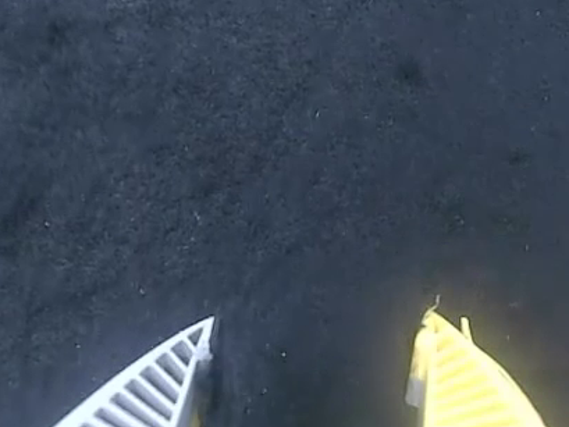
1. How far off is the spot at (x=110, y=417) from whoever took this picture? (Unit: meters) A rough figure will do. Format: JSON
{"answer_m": 0.10}
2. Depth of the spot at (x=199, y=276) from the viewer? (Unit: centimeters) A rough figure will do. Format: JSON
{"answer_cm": 19}
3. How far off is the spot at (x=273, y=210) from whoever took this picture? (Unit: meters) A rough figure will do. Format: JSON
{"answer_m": 0.21}
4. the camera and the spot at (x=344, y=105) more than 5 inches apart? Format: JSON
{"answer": true}
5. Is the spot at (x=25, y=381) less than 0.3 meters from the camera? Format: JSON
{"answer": true}
